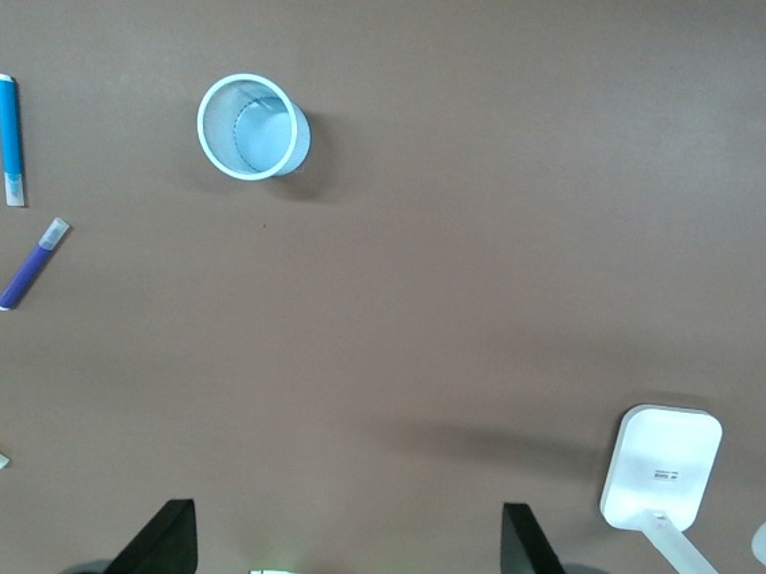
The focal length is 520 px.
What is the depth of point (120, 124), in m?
0.556
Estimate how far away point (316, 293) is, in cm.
60.3
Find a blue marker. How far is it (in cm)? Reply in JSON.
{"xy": [10, 139], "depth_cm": 55.0}
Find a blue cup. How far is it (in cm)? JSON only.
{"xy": [251, 127], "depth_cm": 55.1}
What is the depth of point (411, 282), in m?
0.599
